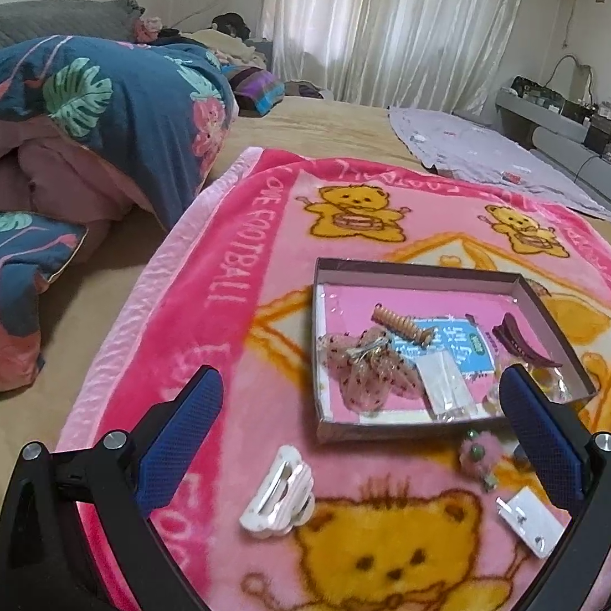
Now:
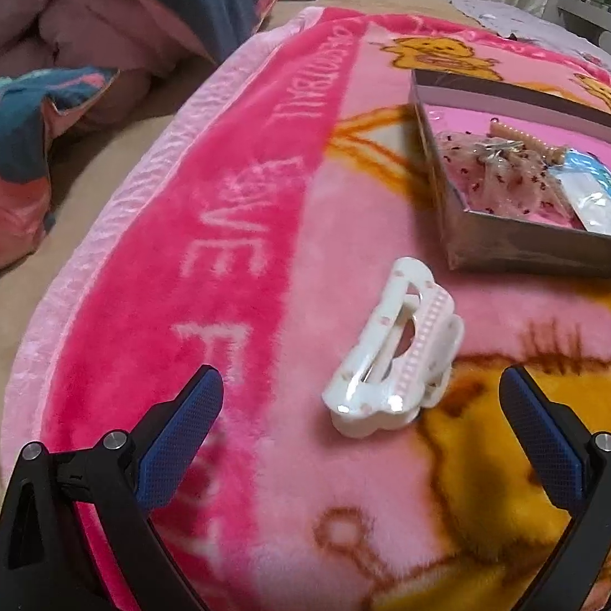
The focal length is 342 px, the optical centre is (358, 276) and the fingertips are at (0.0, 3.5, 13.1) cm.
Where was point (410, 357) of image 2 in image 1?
[284, 503]
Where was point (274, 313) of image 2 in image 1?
[213, 469]
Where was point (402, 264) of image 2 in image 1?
[283, 450]
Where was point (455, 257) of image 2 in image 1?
[320, 439]
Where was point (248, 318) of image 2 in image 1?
[199, 470]
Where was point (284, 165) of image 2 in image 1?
[216, 351]
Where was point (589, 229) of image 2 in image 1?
[433, 405]
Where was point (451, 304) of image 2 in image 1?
[309, 474]
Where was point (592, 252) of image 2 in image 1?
[421, 431]
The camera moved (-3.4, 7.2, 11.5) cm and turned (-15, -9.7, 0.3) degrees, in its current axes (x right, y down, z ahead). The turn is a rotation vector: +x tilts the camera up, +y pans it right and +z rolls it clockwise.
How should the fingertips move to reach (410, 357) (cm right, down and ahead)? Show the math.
Same point in image 1: (284, 503)
Lens distortion: too large to triangulate
Depth ≈ 11.9 cm
Right of the camera = (x - centre x) * depth / focal length = (410 - 358) * 11.9 / 342 = 1.8 cm
Down from the camera = (y - centre y) * depth / focal length = (357 - 276) * 11.9 / 342 = 2.8 cm
From the fingertips = (right, down, depth) - fingertips = (1.8, 2.8, 11.9) - (0.0, 3.5, 13.1) = (1.8, -0.7, -1.2) cm
Between the fingers? yes
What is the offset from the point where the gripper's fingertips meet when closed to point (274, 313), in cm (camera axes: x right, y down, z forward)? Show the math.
Same point in image 1: (213, 469)
Lens distortion: too large to triangulate
Depth ≈ 15.9 cm
Right of the camera = (x - centre x) * depth / focal length = (274 - 358) * 15.9 / 342 = -3.9 cm
Down from the camera = (y - centre y) * depth / focal length = (313 - 276) * 15.9 / 342 = 1.7 cm
From the fingertips = (right, down, depth) - fingertips = (-3.9, 1.7, 15.9) - (0.0, 3.5, 13.1) = (-3.9, -1.8, 2.8) cm
Between the fingers? no
